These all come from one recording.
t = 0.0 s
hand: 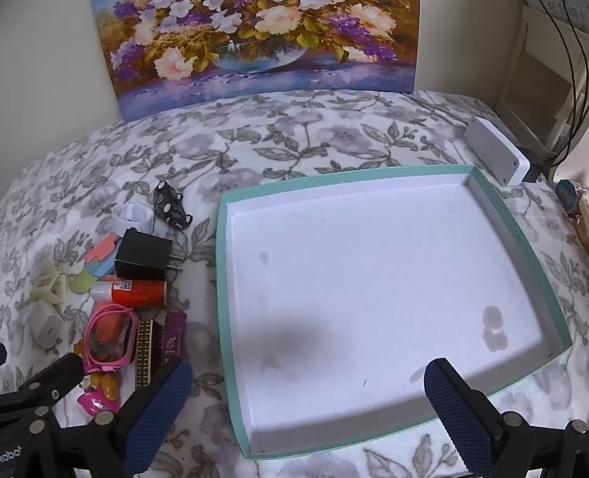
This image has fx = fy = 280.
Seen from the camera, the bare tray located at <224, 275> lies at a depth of 22.3 centimeters.
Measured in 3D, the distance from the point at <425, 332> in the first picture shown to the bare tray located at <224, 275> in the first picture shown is 17.2 centimeters.
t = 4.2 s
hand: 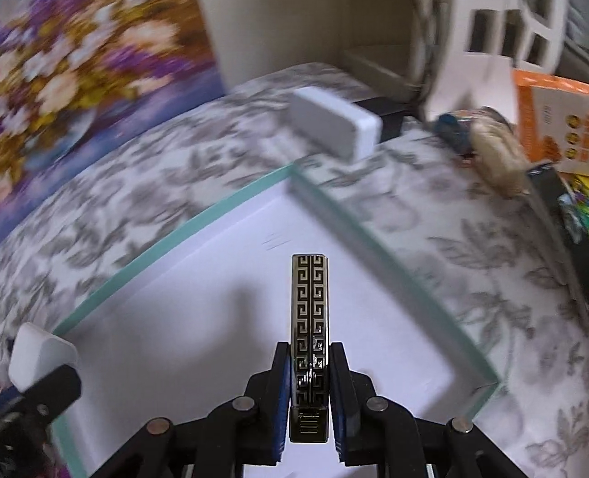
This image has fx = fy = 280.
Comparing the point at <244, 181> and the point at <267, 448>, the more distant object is the point at <244, 181>.
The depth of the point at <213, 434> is 5.6 centimeters.
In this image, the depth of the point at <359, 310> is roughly 18.8 centimeters.
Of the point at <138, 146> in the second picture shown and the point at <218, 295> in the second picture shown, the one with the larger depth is the point at <138, 146> in the second picture shown.
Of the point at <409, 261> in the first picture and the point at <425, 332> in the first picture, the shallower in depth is the point at <425, 332> in the first picture.
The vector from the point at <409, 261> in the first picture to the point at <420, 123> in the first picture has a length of 27.2 centimeters.
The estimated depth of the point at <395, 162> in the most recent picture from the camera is 27.5 centimeters.
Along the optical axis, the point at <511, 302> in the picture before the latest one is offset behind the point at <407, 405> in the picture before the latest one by 3.7 centimeters.
